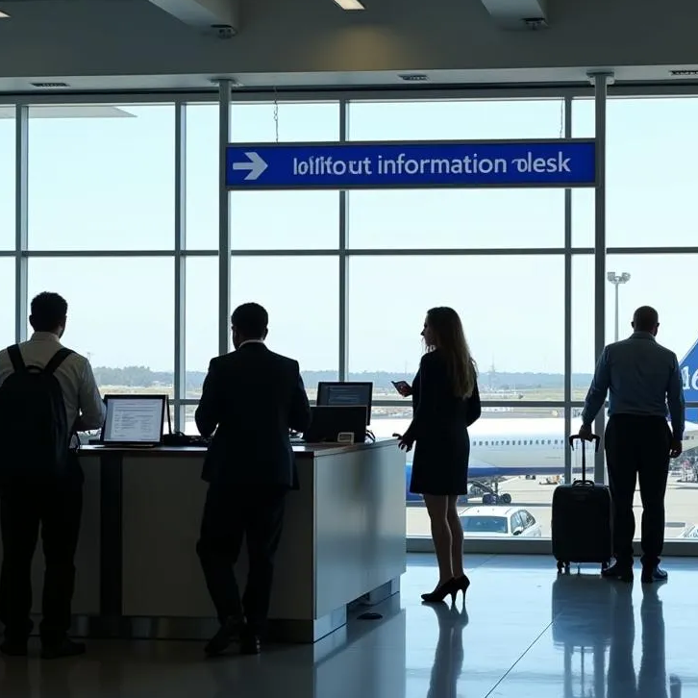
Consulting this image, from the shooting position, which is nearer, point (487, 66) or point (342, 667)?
point (342, 667)

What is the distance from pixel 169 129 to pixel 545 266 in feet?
10.4

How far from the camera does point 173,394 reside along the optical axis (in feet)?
37.2

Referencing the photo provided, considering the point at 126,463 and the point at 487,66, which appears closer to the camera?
the point at 126,463

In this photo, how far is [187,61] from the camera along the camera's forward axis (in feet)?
34.6

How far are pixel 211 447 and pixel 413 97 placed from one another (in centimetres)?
528

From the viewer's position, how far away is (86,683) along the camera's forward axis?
225 inches

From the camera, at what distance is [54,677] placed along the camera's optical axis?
5824 mm

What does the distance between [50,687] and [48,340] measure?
63.0 inches

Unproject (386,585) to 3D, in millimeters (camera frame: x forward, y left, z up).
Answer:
(8160, -213, -1360)

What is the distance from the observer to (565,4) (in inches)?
401

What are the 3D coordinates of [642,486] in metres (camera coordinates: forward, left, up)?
(8.91, -1.85, -0.86)

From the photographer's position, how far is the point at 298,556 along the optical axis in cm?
663

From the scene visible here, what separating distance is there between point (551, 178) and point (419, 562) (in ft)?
9.48

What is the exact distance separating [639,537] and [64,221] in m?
5.22

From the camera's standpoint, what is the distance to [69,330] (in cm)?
1163

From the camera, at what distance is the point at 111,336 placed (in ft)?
37.6

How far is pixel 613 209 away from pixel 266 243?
270cm

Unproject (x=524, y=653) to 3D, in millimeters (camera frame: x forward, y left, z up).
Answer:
(6368, -790, -1371)

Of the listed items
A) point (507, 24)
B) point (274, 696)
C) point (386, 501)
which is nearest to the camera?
point (274, 696)

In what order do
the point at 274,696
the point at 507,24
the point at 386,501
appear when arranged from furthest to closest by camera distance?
1. the point at 507,24
2. the point at 386,501
3. the point at 274,696

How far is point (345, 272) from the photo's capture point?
11088 mm
